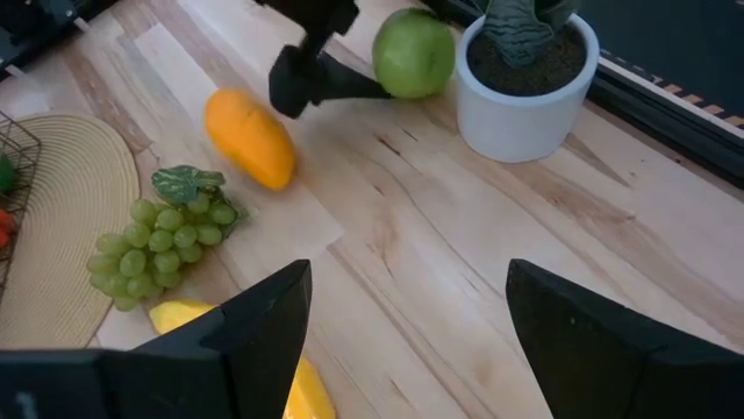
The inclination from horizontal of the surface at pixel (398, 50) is 42 degrees.
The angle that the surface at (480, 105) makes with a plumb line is 2 degrees.
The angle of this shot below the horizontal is 62 degrees.
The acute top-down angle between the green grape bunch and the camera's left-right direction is 53 degrees.
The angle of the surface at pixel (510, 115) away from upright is 2 degrees.
